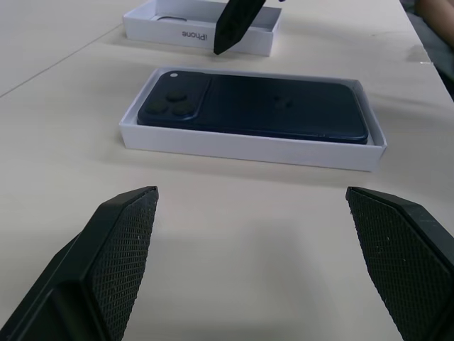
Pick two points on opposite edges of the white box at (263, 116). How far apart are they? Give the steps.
True size: about 17.2 cm
Opposite edges: (131, 104), (379, 127)
Size in pixels = sqrt((379 - 131)^2 + (127 - 104)^2) = 249 px
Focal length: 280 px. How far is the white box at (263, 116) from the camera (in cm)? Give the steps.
Depth = focal length * true size / size in pixels = 280 * 17.2 / 249 = 19.3 cm
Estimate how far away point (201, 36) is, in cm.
30.5
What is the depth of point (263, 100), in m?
0.204
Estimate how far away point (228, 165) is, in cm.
18.3
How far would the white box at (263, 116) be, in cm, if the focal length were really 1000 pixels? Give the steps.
Depth = focal length * true size / size in pixels = 1000 * 17.2 / 249 = 69.1 cm
